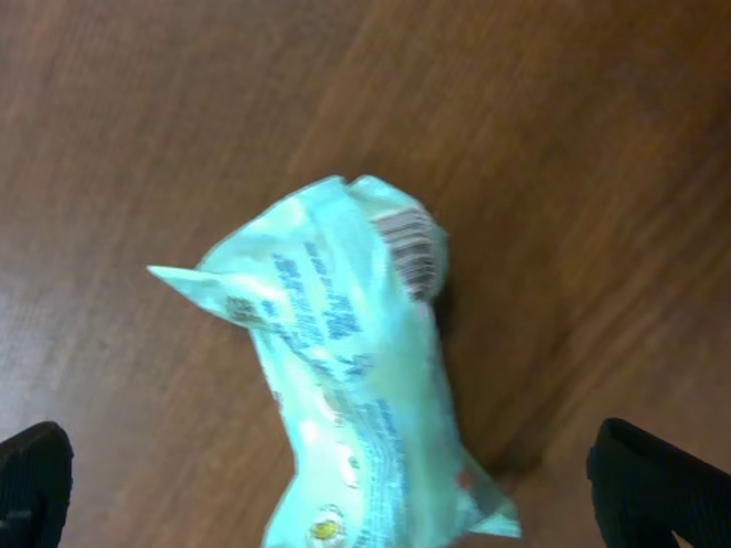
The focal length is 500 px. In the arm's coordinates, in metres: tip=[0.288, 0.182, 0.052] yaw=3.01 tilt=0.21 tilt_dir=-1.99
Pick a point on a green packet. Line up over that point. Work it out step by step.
Green packet: pixel (325, 276)
Going straight down, the gripper lands at: (339, 397)
Error right in the picture ≈ -0.004 m
Error up in the picture ≈ 0.027 m
Picture right, in the arm's axes = (cos(yaw), sin(yaw)) = (cos(3.01), sin(3.01)) = (-0.991, 0.131)
Picture up, in the arm's axes = (-sin(yaw), cos(yaw)) = (-0.131, -0.991)
Move = error right × picture right + error up × picture up = -0.004 × (-0.991, 0.131) + 0.027 × (-0.131, -0.991) = (0.000, -0.027) m
Goal = tip + move = (0.288, 0.182) + (0.000, -0.027) = (0.288, 0.155) m
Distance to move = √(0.000² + (-0.027)²) = 0.027 m
Lined up already (within 0.02 m)? 0.027 ≥ 0.02, so no
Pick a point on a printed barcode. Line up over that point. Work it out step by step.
Printed barcode: pixel (405, 226)
Going straight down, the gripper lands at: (339, 397)
Error right in the picture ≈ 0.017 m
Error up in the picture ≈ 0.037 m
Picture right, in the arm's axes = (cos(yaw), sin(yaw)) = (cos(3.01), sin(3.01)) = (-0.991, 0.131)
Picture up, in the arm's axes = (-sin(yaw), cos(yaw)) = (-0.131, -0.991)
Move = error right × picture right + error up × picture up = 0.017 × (-0.991, 0.131) + 0.037 × (-0.131, -0.991) = (-0.022, -0.034) m
Goal = tip + move = (0.288, 0.182) + (-0.022, -0.034) = (0.266, 0.148) m
Distance to move = √((-0.022)² + (-0.034)²) = 0.040 m
Lined up already (within 0.02 m)? 0.040 ≥ 0.02, so no
